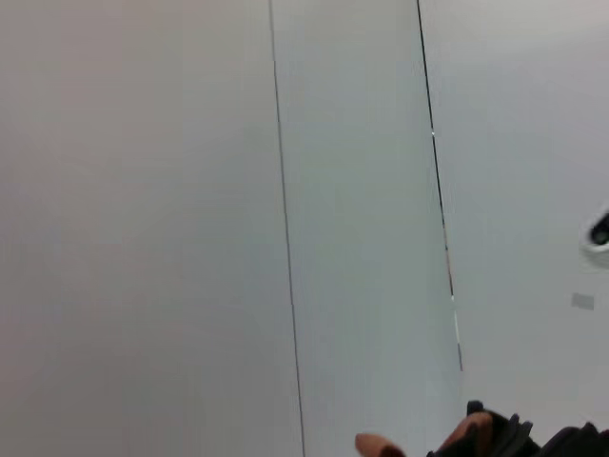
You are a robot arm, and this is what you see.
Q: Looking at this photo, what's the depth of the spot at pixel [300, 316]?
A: It's roughly 68.6 cm from the lens.
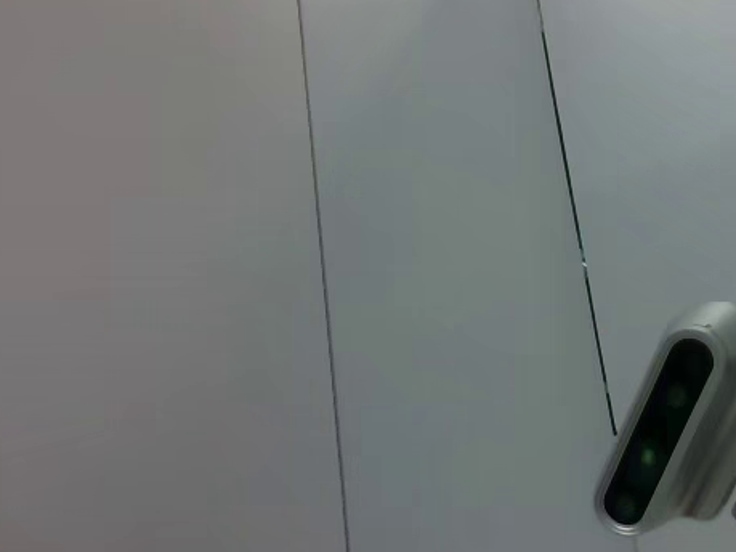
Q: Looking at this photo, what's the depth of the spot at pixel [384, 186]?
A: It's roughly 79.0 cm from the lens.
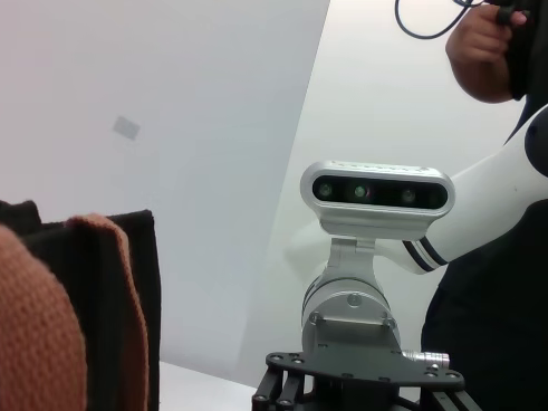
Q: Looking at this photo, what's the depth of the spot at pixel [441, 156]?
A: It's roughly 175.7 cm from the lens.
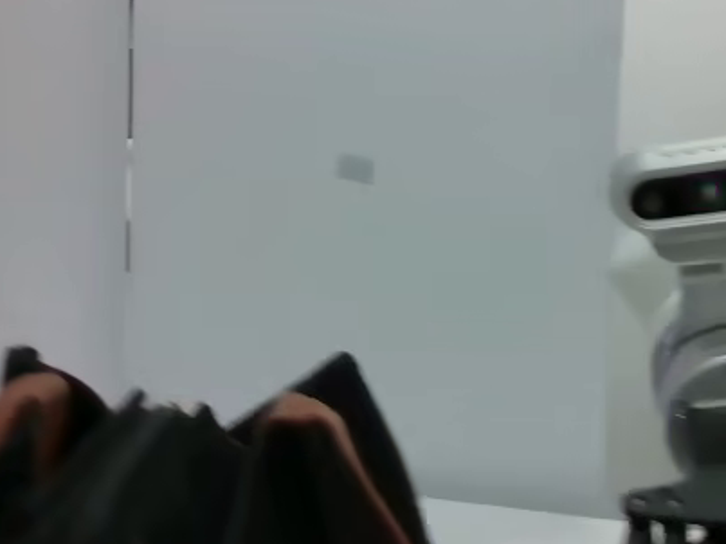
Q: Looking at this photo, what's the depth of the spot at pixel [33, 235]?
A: It's roughly 80.3 cm from the lens.
